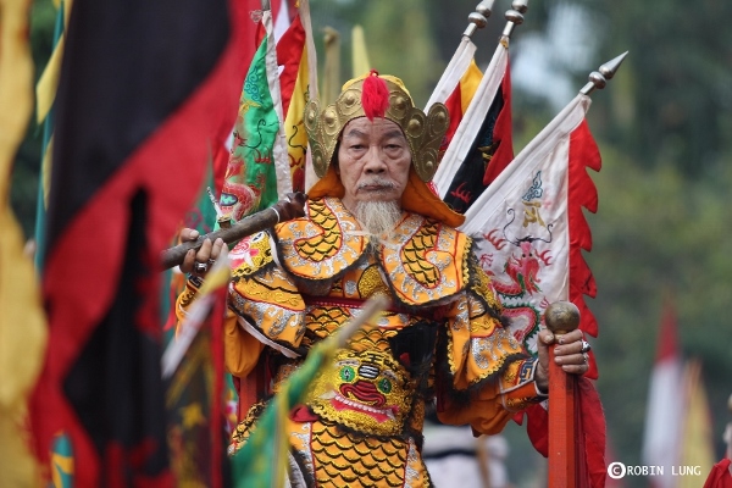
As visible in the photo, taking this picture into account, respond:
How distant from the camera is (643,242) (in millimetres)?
40812

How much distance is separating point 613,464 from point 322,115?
4.46 metres

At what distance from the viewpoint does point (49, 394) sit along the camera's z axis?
611cm

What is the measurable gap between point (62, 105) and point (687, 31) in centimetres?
3947

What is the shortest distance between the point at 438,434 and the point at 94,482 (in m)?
12.4

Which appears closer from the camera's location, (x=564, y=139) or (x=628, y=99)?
(x=564, y=139)

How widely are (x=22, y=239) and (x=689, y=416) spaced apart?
40.8ft

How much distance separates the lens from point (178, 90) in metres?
6.18

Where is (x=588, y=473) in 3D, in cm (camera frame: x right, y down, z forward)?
(70, 72, 1110)

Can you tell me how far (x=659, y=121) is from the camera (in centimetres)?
4591

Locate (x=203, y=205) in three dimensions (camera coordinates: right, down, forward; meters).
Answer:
(-0.62, -0.15, 13.38)

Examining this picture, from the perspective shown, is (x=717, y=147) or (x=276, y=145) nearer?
(x=276, y=145)

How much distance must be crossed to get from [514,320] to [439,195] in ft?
2.34

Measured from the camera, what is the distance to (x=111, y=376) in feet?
20.7

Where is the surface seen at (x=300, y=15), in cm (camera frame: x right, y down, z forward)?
(-24, -85, 1316)

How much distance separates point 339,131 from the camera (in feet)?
38.0

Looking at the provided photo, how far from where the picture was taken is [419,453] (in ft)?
37.2

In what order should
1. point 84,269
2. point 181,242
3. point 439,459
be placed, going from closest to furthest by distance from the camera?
point 84,269 < point 181,242 < point 439,459

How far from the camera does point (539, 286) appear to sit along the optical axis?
12.6m

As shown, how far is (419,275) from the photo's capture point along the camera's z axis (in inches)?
452

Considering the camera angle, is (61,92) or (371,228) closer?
(61,92)

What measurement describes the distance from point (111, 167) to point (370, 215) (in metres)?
5.54

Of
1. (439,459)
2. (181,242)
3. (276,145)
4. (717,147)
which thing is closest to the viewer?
(181,242)
